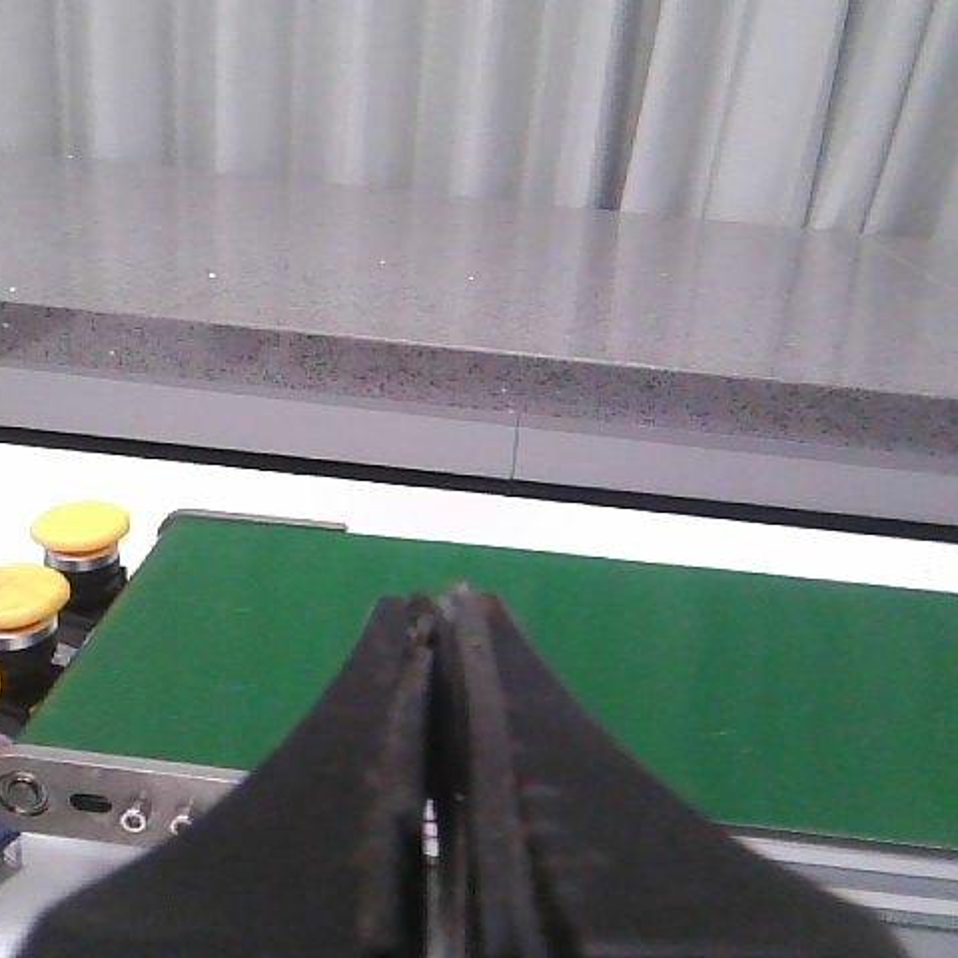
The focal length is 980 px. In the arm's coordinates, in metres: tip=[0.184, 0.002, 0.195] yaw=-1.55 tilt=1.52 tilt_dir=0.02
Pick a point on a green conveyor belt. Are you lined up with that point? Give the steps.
Green conveyor belt: pixel (593, 661)
Going straight down, the gripper lands: below the picture
Gap right in the picture ≈ 0.071 m
Gap up in the picture ≈ 0.196 m
Picture right, in the arm's axes = (cos(yaw), sin(yaw)) = (cos(-1.55), sin(-1.55)) = (0.021, -1.000)
Picture up, in the arm's axes = (-sin(yaw), cos(yaw)) = (1.000, 0.021)
Move = gap right * picture right + gap up * picture up = 0.071 * (0.021, -1.000) + 0.196 * (1.000, 0.021) = (0.197, -0.067) m
New position = tip + move = (0.184, 0.002) + (0.197, -0.067) = (0.381, -0.065) m
Length of the move = sqrt(0.197^2 + (-0.067)^2) = 0.208 m
Lined up (within 0.02 m)? 0.208 >= 0.02, so no
